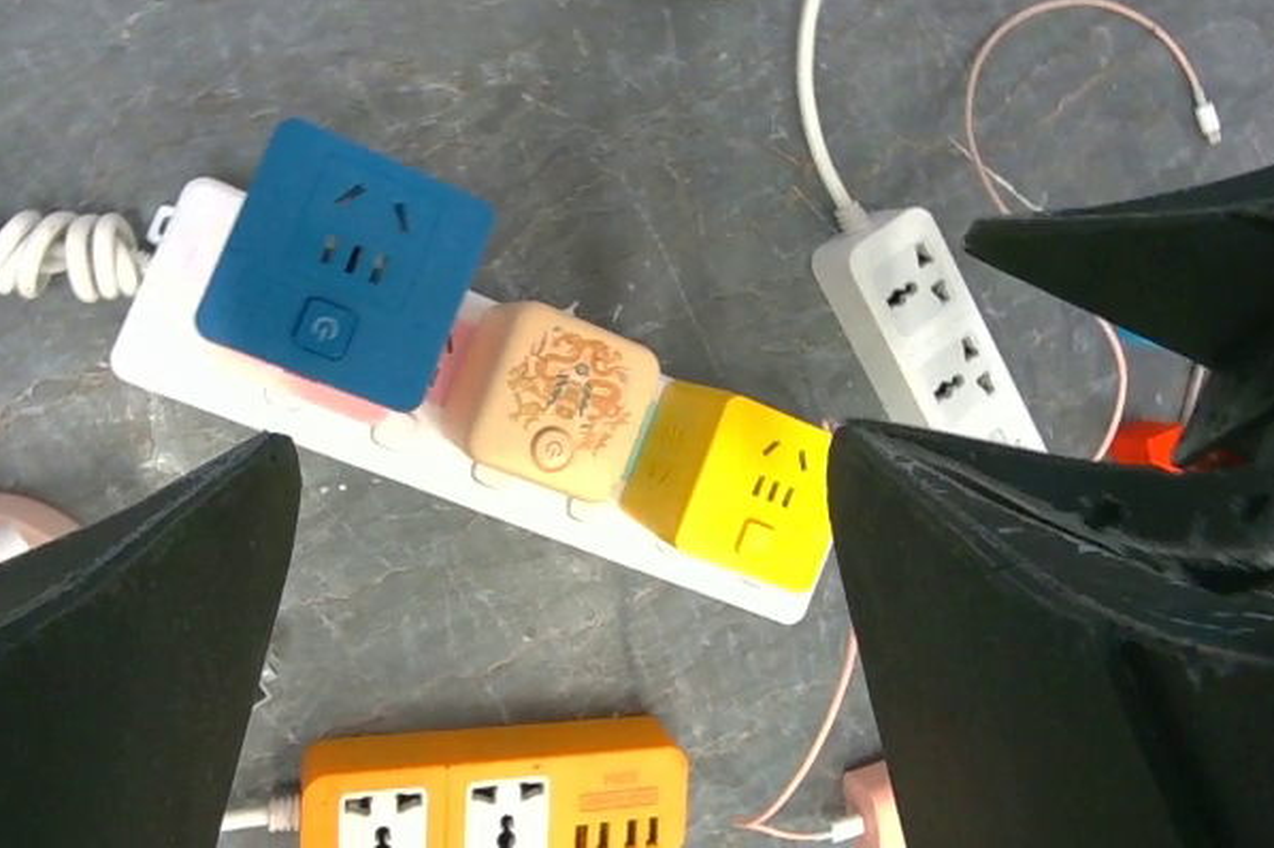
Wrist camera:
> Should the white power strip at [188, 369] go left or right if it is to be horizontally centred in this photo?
right
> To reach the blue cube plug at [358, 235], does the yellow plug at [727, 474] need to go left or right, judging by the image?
left
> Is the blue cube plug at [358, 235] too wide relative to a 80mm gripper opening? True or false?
False
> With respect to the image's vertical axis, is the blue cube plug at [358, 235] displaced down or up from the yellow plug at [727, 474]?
up
